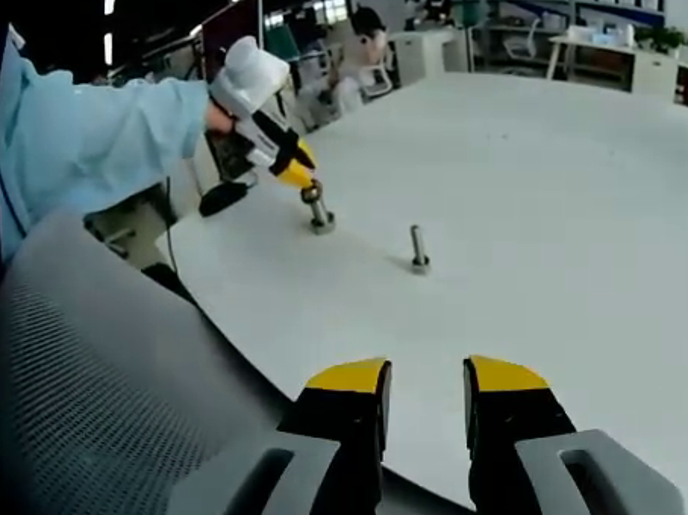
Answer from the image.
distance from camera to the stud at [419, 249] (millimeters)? 333 millimeters
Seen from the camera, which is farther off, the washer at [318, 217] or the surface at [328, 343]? the washer at [318, 217]
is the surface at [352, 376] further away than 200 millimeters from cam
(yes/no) no
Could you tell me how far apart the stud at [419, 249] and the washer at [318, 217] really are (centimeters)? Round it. 17 centimeters
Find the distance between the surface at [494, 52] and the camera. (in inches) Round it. 148 inches
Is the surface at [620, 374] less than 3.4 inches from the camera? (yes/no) no
